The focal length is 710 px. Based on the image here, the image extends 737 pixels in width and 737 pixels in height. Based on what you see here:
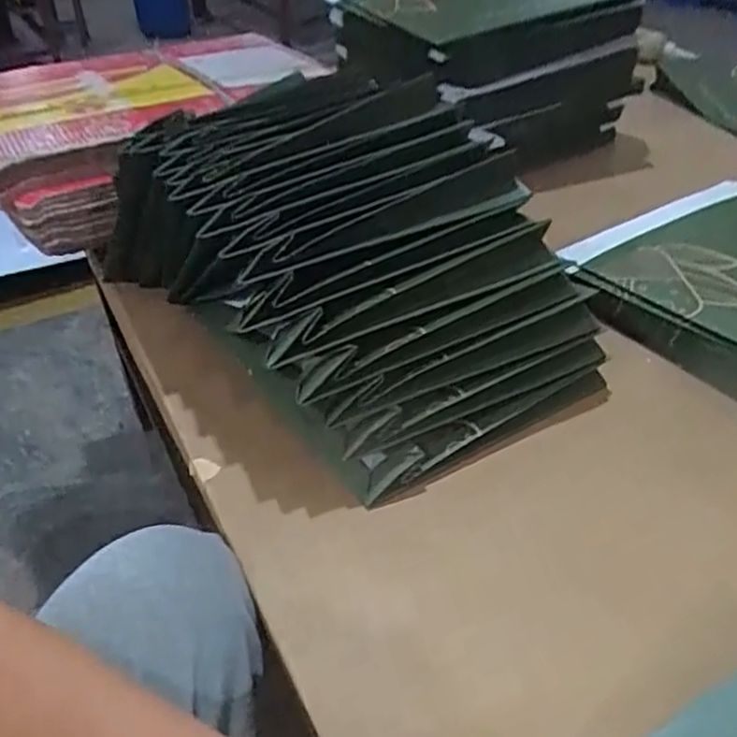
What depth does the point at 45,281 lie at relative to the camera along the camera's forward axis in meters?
1.711

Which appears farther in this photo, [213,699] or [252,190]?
[252,190]

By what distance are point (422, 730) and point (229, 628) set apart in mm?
135

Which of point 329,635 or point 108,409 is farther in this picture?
point 108,409

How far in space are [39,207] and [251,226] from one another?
33.8 centimetres

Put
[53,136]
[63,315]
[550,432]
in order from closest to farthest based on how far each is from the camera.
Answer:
[550,432] < [53,136] < [63,315]

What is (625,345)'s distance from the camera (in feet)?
2.165

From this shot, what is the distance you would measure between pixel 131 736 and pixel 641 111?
1039mm

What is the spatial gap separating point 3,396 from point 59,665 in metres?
1.422

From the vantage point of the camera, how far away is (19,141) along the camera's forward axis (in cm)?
74.6

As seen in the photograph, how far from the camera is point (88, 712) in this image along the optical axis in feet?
1.062

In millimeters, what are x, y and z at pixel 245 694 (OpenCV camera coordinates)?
(-79, 209, 454)

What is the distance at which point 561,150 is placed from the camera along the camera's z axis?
40.06 inches

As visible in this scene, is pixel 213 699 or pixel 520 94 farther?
pixel 520 94

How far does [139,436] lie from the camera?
1.526 metres

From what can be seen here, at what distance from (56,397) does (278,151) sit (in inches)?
46.94

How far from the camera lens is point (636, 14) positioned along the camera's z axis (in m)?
0.916

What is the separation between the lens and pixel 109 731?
1.055ft

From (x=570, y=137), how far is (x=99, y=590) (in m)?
0.867

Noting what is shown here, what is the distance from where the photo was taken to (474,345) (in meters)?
0.561

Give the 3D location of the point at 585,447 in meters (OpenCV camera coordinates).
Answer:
(0.181, 0.066, 0.589)

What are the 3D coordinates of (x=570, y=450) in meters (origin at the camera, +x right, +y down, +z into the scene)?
(0.167, 0.068, 0.586)

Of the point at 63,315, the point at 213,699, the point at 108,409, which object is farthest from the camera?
the point at 63,315
